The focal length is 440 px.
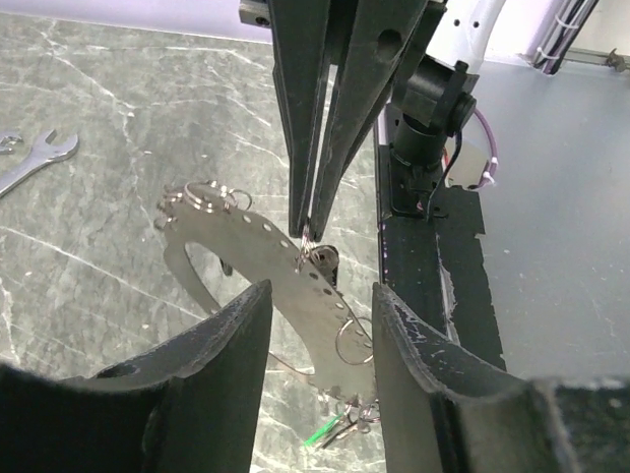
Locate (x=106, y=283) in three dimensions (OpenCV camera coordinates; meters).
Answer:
(-0.203, 0.046, 0.437)

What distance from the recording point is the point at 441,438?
2.11 inches

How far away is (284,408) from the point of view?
1.250 ft

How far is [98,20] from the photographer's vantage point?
2.417ft

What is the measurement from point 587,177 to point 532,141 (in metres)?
0.088

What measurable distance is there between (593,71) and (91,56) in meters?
0.809

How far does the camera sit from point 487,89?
674mm

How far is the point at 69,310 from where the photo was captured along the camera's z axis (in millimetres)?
419

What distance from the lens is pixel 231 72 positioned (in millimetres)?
645

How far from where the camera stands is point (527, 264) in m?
0.483

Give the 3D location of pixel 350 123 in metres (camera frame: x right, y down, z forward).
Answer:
(0.012, -0.037, 0.146)

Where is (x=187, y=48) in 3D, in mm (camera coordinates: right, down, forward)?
(-191, -283, 670)

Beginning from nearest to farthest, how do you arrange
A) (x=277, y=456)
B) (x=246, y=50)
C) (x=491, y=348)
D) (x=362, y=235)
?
(x=277, y=456), (x=491, y=348), (x=362, y=235), (x=246, y=50)

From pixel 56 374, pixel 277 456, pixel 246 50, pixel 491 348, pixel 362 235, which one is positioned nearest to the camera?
pixel 277 456

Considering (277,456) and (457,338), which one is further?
(457,338)

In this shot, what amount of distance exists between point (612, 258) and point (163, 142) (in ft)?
1.842

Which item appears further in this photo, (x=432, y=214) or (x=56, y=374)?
(x=432, y=214)

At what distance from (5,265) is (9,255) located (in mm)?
11

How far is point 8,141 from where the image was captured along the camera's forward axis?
0.532m

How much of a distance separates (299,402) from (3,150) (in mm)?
443

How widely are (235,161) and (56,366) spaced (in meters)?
0.287

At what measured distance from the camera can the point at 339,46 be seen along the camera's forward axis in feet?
0.449

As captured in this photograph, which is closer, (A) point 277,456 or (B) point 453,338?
(A) point 277,456
